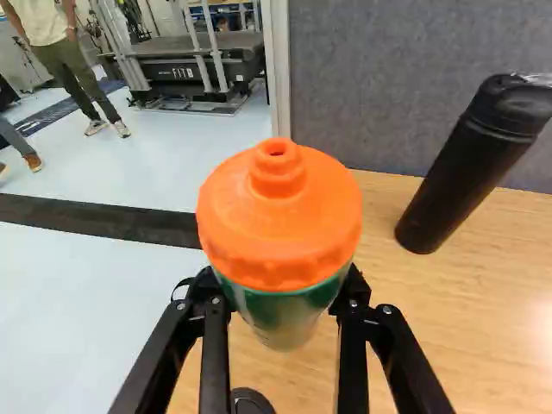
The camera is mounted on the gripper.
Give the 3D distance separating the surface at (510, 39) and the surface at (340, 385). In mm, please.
roughly 510 mm

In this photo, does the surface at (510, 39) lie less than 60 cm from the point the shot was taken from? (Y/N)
Y.

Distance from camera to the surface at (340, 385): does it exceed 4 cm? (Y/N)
Y.

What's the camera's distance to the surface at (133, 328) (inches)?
Looks like 35.6 in.

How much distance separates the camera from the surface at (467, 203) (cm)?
25.3 cm from the camera.

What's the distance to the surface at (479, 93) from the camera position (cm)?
Looks like 20.1 cm.

